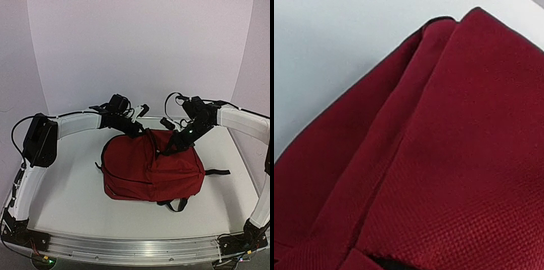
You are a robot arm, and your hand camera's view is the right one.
The real-world distance between the surface at column 542, row 39 and the surface at column 488, row 165 is approximately 36 centimeters.
The 3D distance between the surface at column 495, row 98 and the surface at column 400, row 5 comes to 22 centimeters.
Between the surface at column 495, row 98 and the surface at column 542, row 172, the one closer to the camera is the surface at column 542, row 172.
In this image, the depth of the surface at column 400, row 5 is roughly 36 centimeters.
In camera coordinates, the surface at column 294, row 34 has a depth of 28 centimeters.
From the viewpoint of this photo, the surface at column 532, row 150 is 16 centimeters away.
